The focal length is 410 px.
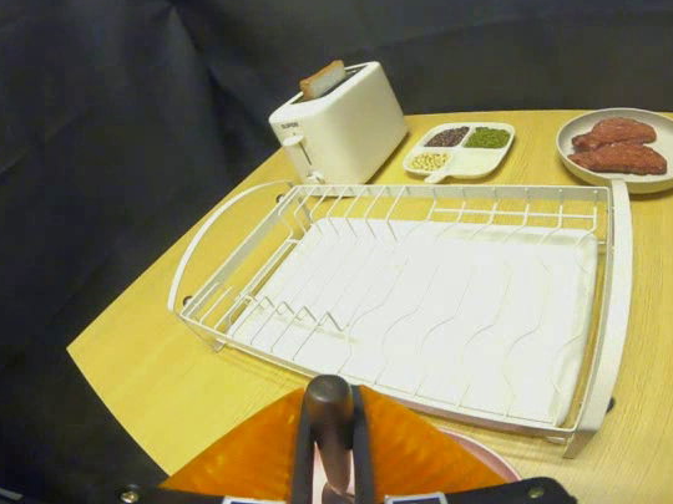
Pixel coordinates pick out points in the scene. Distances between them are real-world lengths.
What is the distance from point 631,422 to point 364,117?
1.859ft

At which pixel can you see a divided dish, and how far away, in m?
(461, 149), 0.579 m

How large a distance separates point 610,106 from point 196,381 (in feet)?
2.533

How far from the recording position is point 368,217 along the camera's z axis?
1.803 feet

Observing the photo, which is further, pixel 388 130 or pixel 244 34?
pixel 244 34

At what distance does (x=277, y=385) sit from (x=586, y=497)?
0.287 meters

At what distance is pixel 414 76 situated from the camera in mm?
720

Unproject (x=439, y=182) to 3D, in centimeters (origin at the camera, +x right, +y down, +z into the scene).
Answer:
(14.5, -11.2, 55.6)

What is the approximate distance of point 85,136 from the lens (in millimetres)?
788

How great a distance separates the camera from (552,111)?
603mm

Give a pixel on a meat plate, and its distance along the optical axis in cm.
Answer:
(628, 147), 41.4 cm

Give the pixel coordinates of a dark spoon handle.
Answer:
[330,421]

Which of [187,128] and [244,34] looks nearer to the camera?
[244,34]

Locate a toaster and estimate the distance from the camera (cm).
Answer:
(339,122), 55.2 cm

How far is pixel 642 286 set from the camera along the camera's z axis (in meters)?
0.289

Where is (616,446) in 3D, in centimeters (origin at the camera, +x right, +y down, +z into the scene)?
(18.9, 15.5, 19.8)

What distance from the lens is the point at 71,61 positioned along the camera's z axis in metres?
0.699

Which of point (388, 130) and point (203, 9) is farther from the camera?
point (203, 9)

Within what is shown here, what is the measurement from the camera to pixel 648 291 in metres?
0.282

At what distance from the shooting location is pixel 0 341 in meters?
0.705

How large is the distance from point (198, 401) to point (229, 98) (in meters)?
0.941
